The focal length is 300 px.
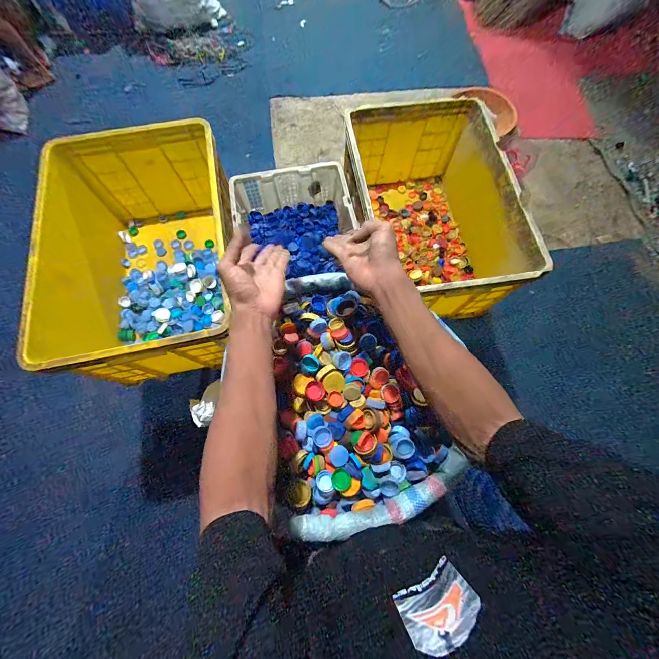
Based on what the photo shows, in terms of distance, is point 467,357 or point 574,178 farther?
point 574,178

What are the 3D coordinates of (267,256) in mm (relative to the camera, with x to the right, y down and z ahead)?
(-96, -112, 454)

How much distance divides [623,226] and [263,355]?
2097mm

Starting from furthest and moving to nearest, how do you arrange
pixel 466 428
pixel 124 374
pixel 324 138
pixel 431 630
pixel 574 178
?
1. pixel 324 138
2. pixel 574 178
3. pixel 124 374
4. pixel 466 428
5. pixel 431 630

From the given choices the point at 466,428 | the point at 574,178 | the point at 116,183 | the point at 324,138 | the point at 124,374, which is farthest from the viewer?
the point at 324,138

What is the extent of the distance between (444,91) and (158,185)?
6.092 ft

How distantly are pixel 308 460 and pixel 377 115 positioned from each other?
3.283 ft

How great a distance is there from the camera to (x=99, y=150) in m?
0.794

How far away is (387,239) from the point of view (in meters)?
0.370

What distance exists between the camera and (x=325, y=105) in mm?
1941

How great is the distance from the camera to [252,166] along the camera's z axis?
6.047 ft

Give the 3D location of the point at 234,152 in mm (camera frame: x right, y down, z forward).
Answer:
(-593, -1102, 1824)

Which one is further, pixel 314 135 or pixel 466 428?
pixel 314 135

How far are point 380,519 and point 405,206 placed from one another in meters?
1.012

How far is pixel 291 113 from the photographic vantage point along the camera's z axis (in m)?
1.875

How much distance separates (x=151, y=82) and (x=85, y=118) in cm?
52.7

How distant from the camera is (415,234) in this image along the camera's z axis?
1.027 metres

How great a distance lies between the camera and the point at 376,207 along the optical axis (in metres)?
1.137

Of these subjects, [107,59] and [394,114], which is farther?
[107,59]

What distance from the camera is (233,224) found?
848 millimetres

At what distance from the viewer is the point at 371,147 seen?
100.8cm

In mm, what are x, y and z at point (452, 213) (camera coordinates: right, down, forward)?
(461, -437, 1113)

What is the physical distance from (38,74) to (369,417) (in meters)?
2.862
